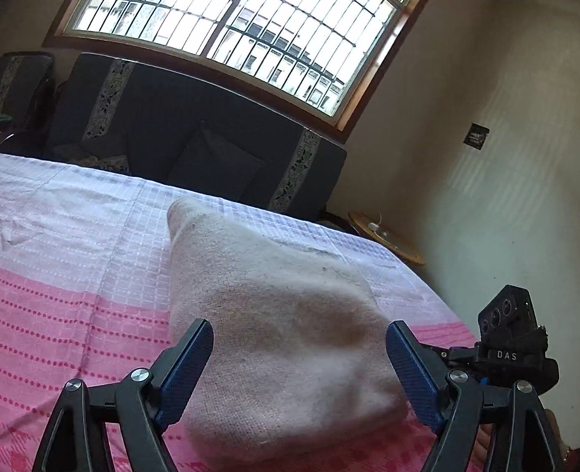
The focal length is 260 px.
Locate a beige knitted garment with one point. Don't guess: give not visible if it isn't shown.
(x=281, y=338)
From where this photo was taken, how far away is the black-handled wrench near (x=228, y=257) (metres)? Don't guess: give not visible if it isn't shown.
not visible
